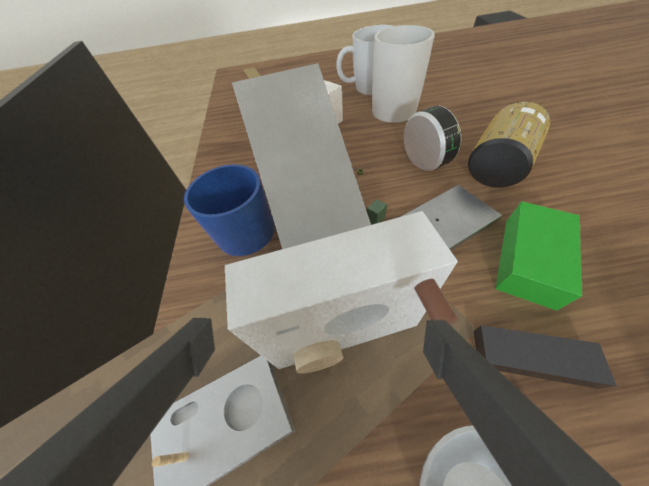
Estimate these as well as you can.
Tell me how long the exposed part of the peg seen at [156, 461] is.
Around 3.8 cm.
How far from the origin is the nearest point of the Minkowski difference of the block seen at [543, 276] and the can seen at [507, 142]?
Around 5.1 cm.
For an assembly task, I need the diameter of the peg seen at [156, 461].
Around 0.6 cm.
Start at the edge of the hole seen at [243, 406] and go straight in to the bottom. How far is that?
Around 1.0 cm.
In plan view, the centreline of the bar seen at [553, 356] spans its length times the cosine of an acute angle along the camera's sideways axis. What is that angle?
Around 11 degrees.
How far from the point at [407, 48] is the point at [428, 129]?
Around 14.8 cm.
